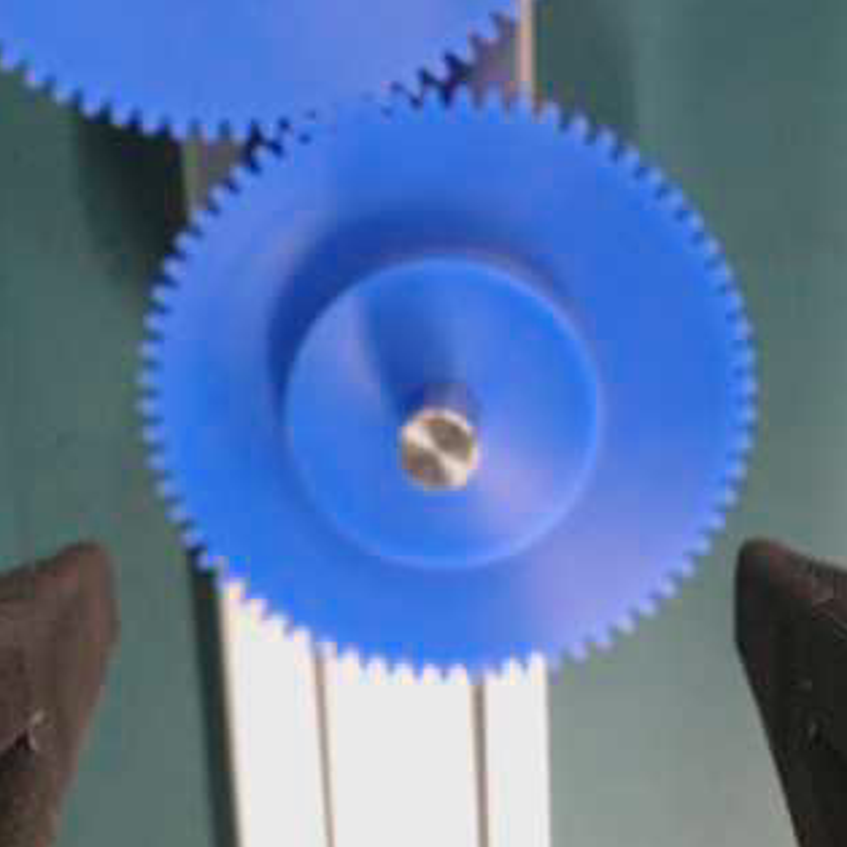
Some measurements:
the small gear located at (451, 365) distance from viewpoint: 11 inches
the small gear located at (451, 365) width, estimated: 4 inches
